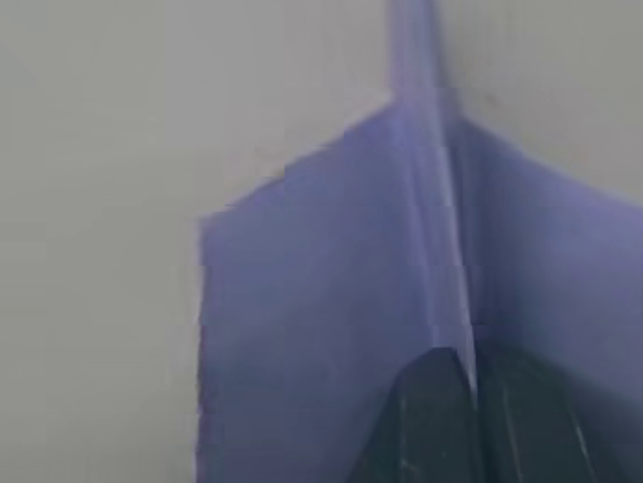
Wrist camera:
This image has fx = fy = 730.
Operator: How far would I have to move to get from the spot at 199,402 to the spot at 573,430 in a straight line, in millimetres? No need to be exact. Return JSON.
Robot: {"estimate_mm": 53}
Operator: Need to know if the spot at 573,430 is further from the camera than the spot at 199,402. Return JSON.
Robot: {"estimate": false}
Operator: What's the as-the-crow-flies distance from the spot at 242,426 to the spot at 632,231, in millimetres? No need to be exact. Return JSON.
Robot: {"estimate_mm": 66}
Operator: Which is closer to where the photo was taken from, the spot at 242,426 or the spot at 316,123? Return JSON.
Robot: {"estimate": "spot at 242,426"}
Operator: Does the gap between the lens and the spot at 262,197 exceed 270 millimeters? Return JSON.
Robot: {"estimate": false}
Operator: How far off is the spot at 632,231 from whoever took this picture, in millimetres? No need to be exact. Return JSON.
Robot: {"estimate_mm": 109}
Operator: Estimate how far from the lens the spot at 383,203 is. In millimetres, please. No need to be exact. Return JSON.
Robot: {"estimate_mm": 116}
